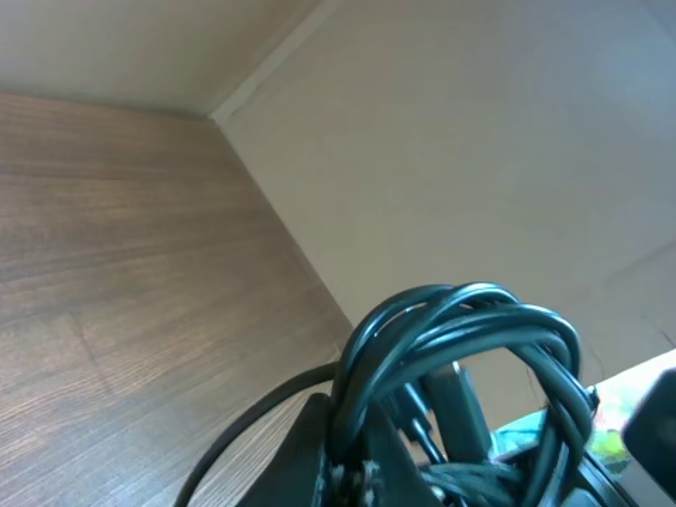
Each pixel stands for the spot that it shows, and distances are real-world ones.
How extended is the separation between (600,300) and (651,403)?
2.042 feet

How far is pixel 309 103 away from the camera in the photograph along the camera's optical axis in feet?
2.738

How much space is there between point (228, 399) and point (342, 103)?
0.531 meters

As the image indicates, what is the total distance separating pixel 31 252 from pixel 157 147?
0.305 meters

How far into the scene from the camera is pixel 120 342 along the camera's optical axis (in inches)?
18.97

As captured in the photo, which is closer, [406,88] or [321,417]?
[321,417]

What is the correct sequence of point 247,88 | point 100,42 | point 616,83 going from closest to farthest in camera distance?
point 100,42
point 616,83
point 247,88

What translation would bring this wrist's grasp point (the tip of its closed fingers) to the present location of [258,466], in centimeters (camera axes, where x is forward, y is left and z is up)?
(43.3, 9.3, -21.3)

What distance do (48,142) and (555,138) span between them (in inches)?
27.55

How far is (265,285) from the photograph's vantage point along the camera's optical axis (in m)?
0.734

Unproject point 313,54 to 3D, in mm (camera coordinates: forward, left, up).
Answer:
(814, 44, 356)

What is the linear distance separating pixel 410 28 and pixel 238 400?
2.058ft

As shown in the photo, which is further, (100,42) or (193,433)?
(100,42)

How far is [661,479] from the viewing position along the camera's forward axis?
0.155 meters

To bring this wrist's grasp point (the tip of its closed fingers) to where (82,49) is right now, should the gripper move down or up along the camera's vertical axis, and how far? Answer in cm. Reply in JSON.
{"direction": "up", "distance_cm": 29.4}

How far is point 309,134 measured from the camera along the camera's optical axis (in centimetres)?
84.5

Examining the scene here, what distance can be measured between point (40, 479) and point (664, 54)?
2.845 ft

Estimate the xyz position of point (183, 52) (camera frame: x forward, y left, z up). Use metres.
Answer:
(0.704, 0.237, 0.309)

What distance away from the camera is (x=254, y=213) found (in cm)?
82.9

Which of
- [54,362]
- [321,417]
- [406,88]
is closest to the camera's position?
[321,417]

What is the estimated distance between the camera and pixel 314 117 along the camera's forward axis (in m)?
0.835

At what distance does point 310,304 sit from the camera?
804mm

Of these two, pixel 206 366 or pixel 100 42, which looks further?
pixel 100 42

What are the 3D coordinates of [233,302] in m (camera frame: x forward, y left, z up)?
(0.651, 0.148, -0.069)

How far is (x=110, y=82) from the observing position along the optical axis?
0.665 meters

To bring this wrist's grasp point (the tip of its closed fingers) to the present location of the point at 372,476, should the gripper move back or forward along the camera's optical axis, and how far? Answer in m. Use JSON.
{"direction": "back", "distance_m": 0.034}

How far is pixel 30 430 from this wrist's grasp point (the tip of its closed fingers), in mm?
394
